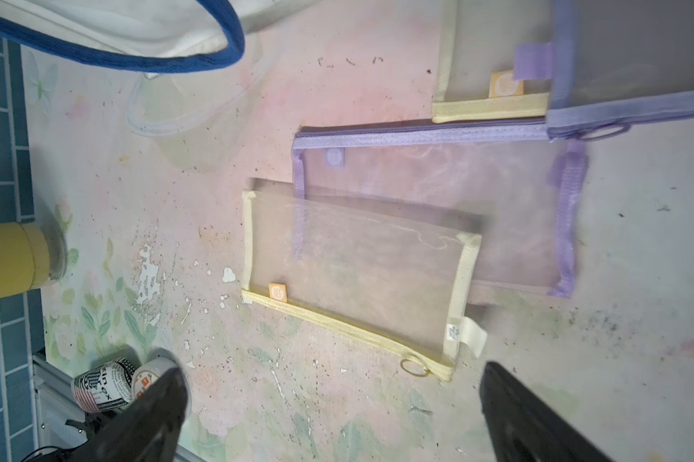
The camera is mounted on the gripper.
1. how far ahead along the gripper direction is the yellow pouch at (357, 260)
I need it in meters.
0.171 m
2. distance left right from fingers to the purple pouch at (476, 203)? I need it in meters.
right 0.115 m
3. Should the TCP slide left or right to align with the yellow pouch at (357, 260)?
right
4. Forward distance along the gripper's pointing direction, fingertips to the purple pouch at (476, 203)? I need it in meters.
0.151 m
